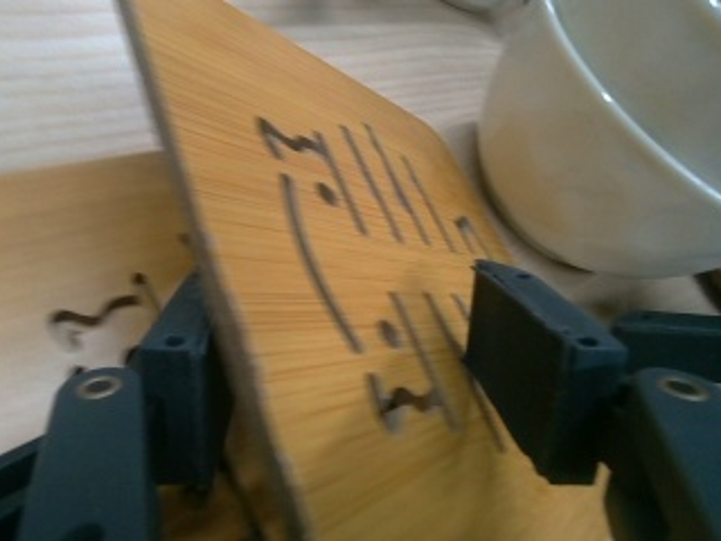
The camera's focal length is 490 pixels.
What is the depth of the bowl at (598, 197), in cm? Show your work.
True size ≈ 9.4 cm
Opposite edges: (493, 74), (692, 271)
Size in the image = √((692 − 493)² + (271 − 74)²) = 280 px
Depth = focal length × true size / size in the image = 490 × 9.4 / 280 = 16.4 cm
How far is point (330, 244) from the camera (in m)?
0.090
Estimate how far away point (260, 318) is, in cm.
6.9
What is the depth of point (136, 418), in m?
0.060
